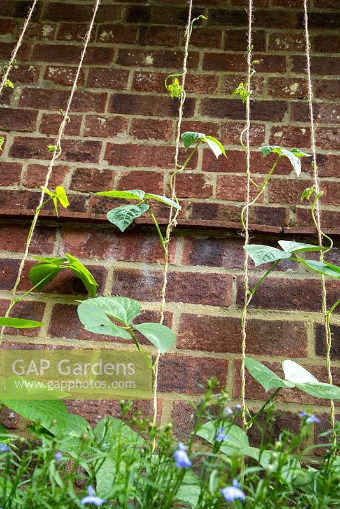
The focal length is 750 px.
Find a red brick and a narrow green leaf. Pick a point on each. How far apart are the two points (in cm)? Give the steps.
Red brick: at (232, 340), depth: about 129.1 cm
Narrow green leaf: at (124, 194), depth: about 119.2 cm
Gap in the image plane: about 30.3 cm
Depth gap = 129.1 - 119.2 = 9.9 cm
Total distance = sqrt(gap in the image plane^2 + depth gap^2) = sqrt(30.3^2 + 9.9^2) = 31.9 cm
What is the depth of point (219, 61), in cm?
156.4
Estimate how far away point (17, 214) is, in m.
1.379
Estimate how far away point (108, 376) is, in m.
1.254
